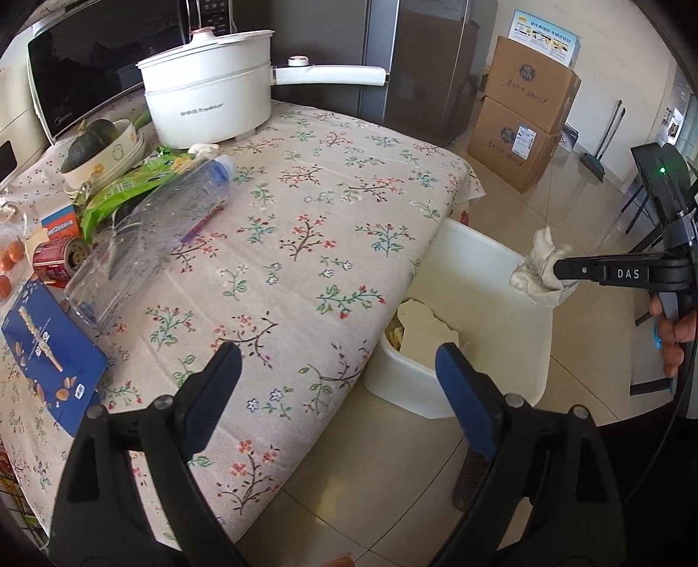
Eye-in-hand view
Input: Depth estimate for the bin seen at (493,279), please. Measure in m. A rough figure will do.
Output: about 0.37m
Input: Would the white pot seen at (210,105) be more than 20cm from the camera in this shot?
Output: yes
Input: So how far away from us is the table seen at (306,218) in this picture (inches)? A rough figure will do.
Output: about 11in
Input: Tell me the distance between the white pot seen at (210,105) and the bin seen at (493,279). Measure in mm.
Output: about 498mm
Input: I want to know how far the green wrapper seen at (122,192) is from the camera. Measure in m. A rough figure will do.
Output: about 0.22m
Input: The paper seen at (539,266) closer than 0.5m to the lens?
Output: yes
